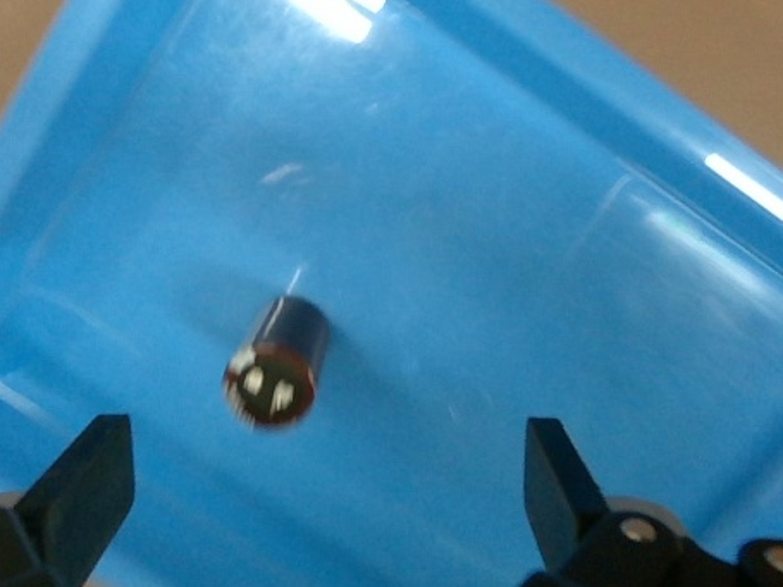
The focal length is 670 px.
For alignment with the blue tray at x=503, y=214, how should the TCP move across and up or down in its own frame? right: 6 centimeters; up: 5 centimeters
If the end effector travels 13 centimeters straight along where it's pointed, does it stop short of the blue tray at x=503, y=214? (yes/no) no
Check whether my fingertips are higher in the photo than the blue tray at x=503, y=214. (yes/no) no
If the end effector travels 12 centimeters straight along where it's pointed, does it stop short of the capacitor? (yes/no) no
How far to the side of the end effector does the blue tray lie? right: 6 centimeters
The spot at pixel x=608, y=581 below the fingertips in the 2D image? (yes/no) yes
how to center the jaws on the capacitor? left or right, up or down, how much left: 2 centimeters; up: 1 centimeter
